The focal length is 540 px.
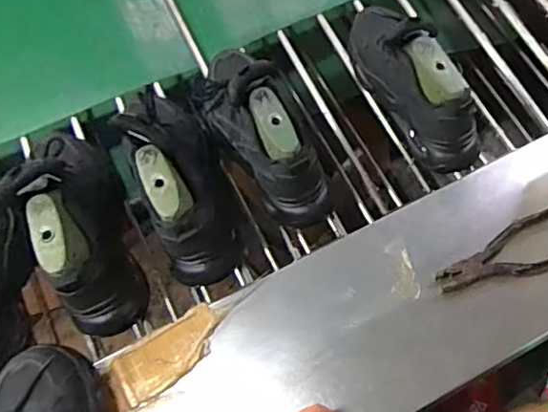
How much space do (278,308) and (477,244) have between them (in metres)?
0.267

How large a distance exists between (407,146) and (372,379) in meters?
0.352

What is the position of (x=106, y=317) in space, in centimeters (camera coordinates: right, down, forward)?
(-19.5, 14.1, 71.6)

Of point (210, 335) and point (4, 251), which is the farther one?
point (4, 251)

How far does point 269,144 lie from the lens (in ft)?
2.283

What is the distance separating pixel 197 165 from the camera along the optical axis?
0.713 meters

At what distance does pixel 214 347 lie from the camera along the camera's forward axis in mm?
668

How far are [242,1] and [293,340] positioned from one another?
61.3 cm

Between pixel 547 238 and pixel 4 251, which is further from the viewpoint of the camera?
pixel 4 251

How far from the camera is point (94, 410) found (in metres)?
0.621

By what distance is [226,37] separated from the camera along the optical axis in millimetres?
951

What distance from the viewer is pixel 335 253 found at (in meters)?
0.695

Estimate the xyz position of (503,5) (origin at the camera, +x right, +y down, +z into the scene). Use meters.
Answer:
(0.393, -0.342, 0.889)

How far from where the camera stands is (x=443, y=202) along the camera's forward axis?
0.699m

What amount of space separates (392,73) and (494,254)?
11.62 inches

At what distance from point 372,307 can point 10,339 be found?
0.445 metres

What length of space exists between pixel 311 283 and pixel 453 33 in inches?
33.45

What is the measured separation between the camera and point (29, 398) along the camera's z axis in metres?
0.599

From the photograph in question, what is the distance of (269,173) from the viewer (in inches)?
28.19

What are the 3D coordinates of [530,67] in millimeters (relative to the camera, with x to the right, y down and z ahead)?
(439, -239, 874)

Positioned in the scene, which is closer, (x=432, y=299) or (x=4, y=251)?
(x=432, y=299)
